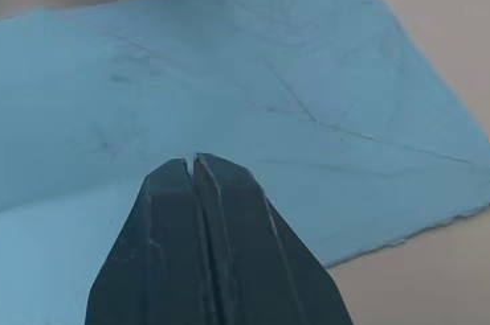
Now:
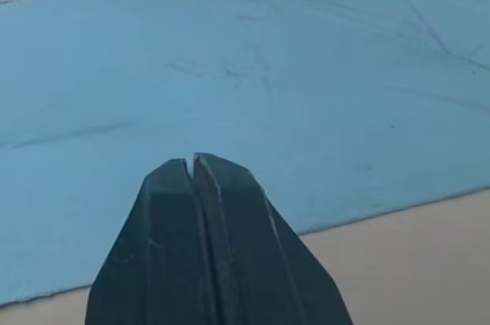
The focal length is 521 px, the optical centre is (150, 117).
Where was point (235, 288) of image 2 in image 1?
on the gripper
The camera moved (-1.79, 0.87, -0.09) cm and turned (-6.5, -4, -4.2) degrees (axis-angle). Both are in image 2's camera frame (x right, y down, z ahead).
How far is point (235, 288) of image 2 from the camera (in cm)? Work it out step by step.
Match in image 1: it moves with the camera, so can't triangulate
Estimated depth: about 6.3 cm
